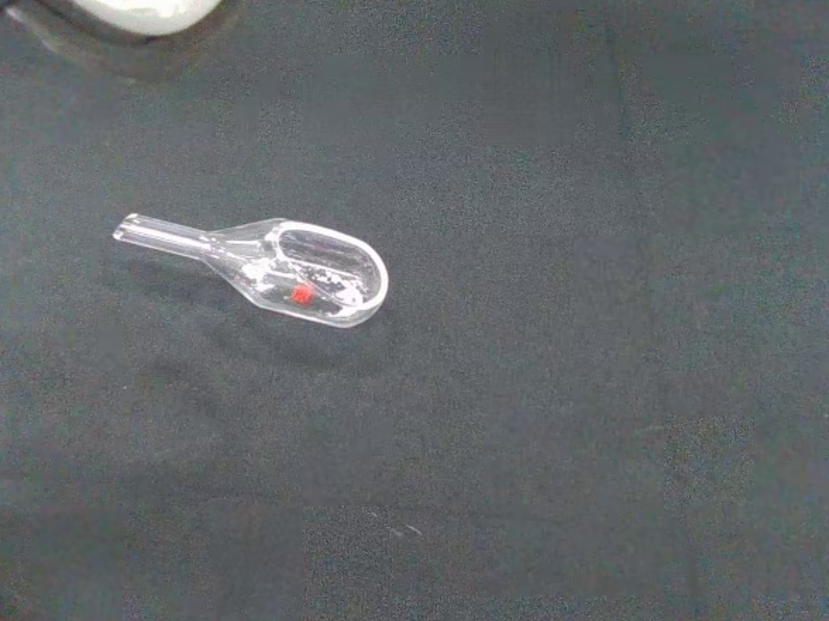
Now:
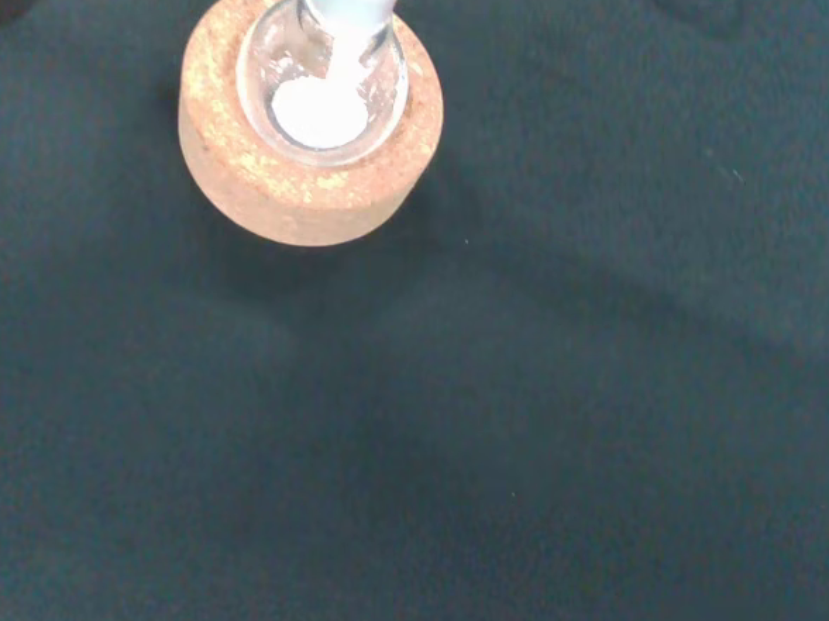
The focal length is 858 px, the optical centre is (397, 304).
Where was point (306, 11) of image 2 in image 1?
out of view
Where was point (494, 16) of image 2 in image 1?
[101, 440]
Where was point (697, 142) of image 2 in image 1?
[361, 502]
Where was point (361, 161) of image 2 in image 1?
out of view
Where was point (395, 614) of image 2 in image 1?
out of view
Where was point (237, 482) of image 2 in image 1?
out of view
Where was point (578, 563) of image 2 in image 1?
out of view
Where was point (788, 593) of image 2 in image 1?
out of view
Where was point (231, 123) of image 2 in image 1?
out of view
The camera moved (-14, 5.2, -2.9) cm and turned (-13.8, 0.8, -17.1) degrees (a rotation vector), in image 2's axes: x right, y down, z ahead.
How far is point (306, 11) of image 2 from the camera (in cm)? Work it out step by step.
Same point in image 1: out of view, so can't triangulate
Depth by eye ~ 21.8 cm
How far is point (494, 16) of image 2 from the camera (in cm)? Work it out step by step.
Same point in image 1: (101, 440)
Lens distortion: small
With the camera's turn undone = (101, 440) rotated by (13.8, -0.8, 17.1) degrees = (90, 140)
Parallax in x = 90 - 494 = -404 px
Pixels from centre = 90 - 397 = -307 px
Depth = (focal length * move right - pixels from centre * move ahead) / parallax = (858 * (-14) - (-307) * (-2.9)) / (-404) = (-12012 - 890.3) / (-404) = -12902.3 / (-404) = 31.9 cm
